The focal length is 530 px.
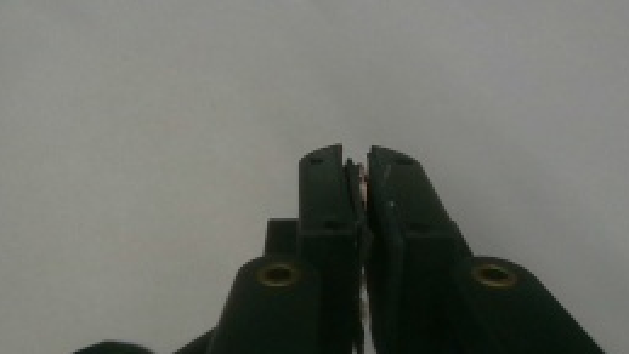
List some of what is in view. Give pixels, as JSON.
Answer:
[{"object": "thin small ring", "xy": [360, 178]}]

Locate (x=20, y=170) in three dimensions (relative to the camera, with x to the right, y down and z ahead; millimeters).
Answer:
(-114, -2, 202)

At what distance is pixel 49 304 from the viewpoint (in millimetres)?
177

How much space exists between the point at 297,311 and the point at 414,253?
0.80 inches

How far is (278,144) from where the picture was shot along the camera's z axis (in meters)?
0.20

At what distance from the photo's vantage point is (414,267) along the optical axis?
0.248ft

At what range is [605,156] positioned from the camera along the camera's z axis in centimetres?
19.9

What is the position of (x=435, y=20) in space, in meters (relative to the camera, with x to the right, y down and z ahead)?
(0.053, -0.069, 0.232)

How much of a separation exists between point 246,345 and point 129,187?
0.15 m

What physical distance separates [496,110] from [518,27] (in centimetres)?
4.6

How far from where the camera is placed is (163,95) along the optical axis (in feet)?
0.71

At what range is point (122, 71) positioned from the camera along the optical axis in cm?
22.3

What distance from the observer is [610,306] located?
0.17 m

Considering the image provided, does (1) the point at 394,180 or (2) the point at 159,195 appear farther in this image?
(2) the point at 159,195

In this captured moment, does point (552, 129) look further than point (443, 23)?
No

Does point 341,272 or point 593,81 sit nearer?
point 341,272

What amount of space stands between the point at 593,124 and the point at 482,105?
1.68 inches

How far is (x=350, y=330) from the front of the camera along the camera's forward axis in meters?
0.08
